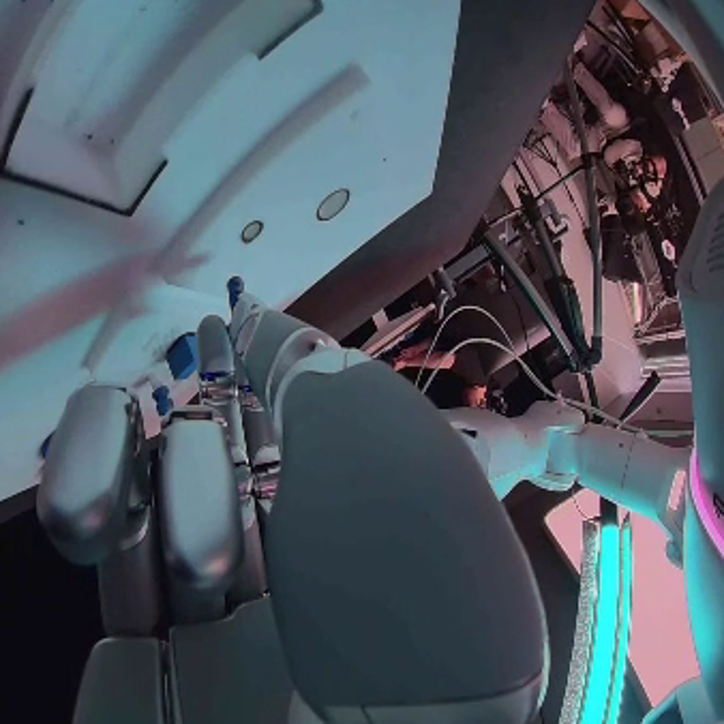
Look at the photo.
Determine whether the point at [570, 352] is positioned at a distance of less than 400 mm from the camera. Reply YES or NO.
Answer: NO
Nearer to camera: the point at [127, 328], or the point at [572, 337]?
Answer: Looks like the point at [127, 328].
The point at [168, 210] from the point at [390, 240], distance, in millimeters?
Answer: It's about 254 mm.
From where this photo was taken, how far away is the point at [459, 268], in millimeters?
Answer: Close to 1294 mm.
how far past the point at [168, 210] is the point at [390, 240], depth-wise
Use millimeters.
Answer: 224 mm behind.
